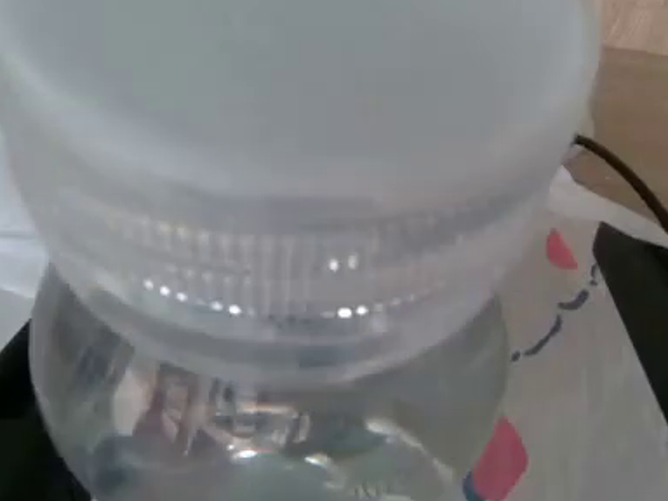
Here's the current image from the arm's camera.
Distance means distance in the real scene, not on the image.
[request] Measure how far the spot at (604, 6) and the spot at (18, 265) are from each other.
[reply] 0.320 meters
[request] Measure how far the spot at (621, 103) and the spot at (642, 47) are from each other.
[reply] 0.045 meters
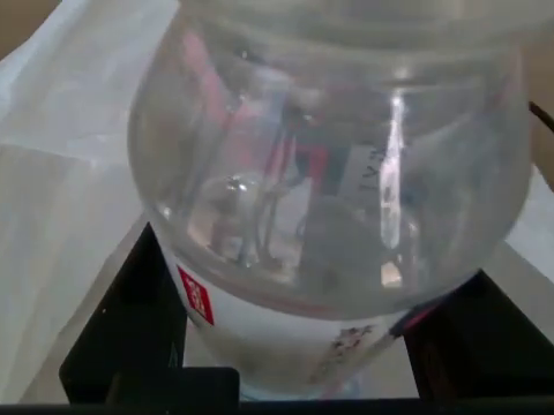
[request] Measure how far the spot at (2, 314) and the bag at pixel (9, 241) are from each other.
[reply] 0.034 meters
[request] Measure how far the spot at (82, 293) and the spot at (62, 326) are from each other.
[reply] 0.018 meters
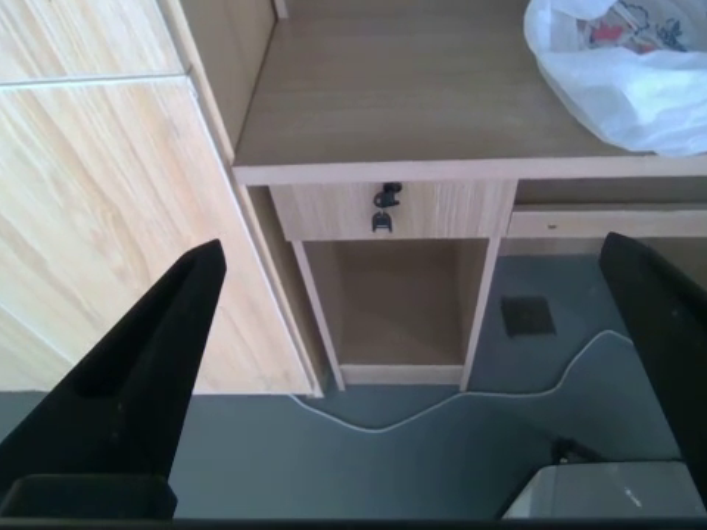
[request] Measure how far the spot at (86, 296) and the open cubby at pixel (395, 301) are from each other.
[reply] 0.603 meters
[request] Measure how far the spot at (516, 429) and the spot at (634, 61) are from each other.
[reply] 0.783 meters
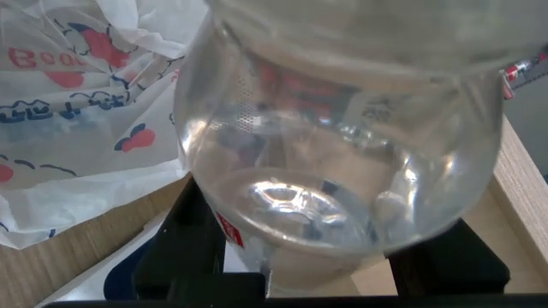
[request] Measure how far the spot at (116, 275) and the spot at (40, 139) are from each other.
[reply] 0.115 meters
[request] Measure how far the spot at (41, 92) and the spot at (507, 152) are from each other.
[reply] 0.353 meters
